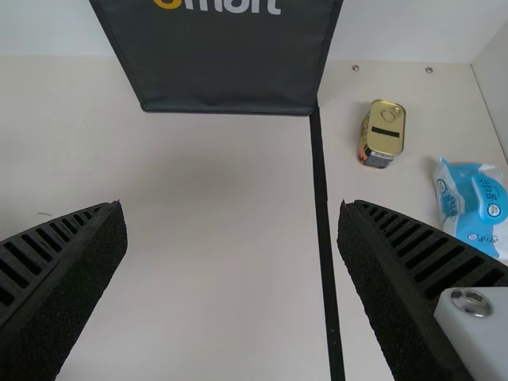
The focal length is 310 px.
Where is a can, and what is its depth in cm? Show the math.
Position in the image: (383, 126)
Endpoints: (378, 168), (387, 101)
Size in pixels = √((387 - 378)² + (168 - 101)²) = 68 px
True size ≈ 10.9 cm
Distance from the camera = focal length × true size / size in pixels = 310 × 10.9 / 68 = 49.7 cm
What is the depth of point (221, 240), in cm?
44.4
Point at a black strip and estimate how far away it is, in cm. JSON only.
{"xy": [330, 281], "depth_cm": 42.4}
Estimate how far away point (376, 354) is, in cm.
38.8
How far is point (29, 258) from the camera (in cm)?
8.0
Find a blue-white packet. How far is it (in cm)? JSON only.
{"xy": [471, 196], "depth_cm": 41.9}
